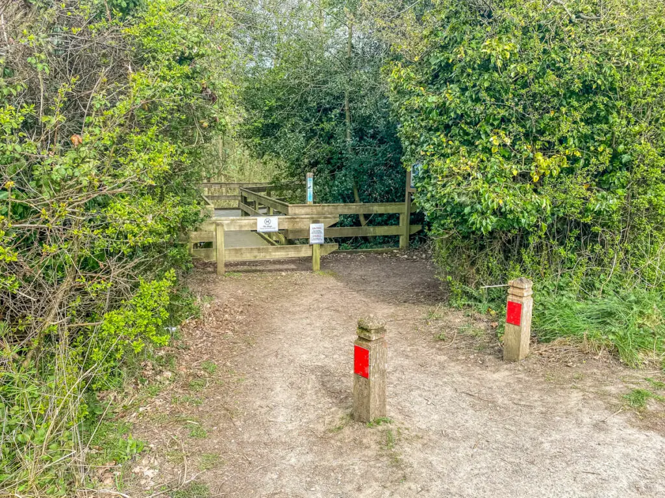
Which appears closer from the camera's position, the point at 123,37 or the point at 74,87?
the point at 74,87

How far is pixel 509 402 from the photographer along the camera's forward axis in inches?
185

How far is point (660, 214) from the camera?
617 centimetres

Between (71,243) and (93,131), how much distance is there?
90cm

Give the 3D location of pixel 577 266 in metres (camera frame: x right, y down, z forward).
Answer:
(3.06, 0.22, 6.54)

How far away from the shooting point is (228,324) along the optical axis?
6949mm

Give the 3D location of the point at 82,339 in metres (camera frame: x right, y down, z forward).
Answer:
(-2.12, 0.77, 4.43)

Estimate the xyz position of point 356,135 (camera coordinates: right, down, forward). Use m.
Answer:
(0.53, -2.53, 11.69)

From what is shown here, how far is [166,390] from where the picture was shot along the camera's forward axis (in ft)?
16.5

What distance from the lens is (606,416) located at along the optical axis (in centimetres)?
436

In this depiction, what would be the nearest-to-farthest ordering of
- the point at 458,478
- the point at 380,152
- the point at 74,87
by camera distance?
the point at 458,478, the point at 74,87, the point at 380,152

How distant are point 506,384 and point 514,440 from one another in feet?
3.31

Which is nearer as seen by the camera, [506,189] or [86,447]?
[86,447]

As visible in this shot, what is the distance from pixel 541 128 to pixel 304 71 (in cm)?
664

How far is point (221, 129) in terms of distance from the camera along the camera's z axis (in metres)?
6.66

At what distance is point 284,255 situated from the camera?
9438 millimetres

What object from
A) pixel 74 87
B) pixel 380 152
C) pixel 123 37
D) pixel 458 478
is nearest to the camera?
pixel 458 478

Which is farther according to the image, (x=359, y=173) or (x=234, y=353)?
(x=359, y=173)

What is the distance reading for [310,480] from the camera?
12.1 ft

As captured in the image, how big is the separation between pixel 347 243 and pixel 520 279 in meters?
7.00

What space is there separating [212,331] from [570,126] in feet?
16.4

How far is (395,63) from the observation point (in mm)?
7629

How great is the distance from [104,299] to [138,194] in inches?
43.1
